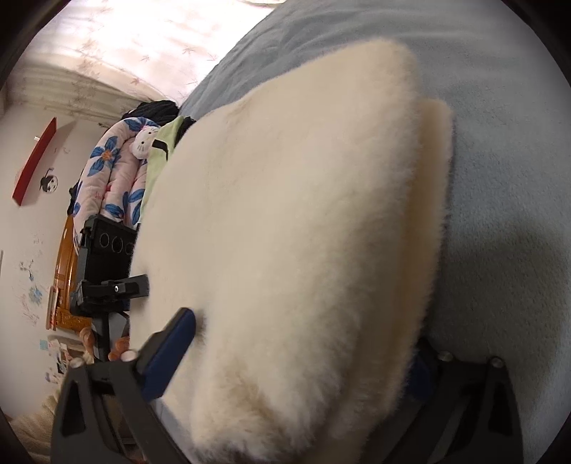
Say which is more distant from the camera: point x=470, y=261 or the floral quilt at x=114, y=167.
Looks like the floral quilt at x=114, y=167.
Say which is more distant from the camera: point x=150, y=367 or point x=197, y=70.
Looks like point x=197, y=70.
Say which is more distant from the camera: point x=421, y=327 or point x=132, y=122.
Looks like point x=132, y=122.
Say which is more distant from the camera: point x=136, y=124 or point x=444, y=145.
Looks like point x=136, y=124.
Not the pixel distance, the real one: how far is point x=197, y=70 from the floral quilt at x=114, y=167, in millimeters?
Looks like 675 mm.
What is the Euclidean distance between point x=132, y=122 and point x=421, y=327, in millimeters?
My estimate is 1212 mm.
